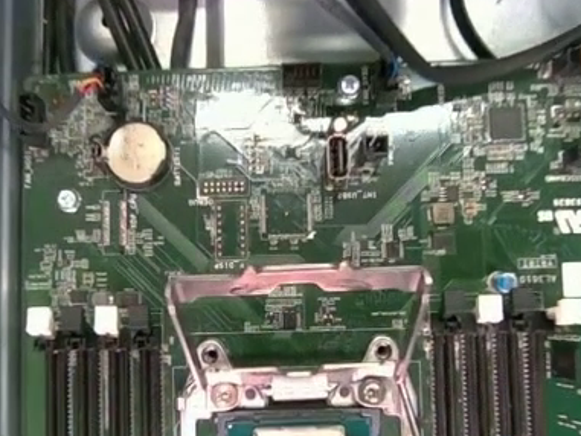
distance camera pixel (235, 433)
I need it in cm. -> about 18.3cm
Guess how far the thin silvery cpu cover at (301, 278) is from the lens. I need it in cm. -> about 19.7cm
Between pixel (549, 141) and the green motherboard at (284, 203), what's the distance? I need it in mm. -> about 91mm
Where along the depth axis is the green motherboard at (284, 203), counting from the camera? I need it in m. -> about 0.202m
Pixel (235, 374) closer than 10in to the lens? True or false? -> true
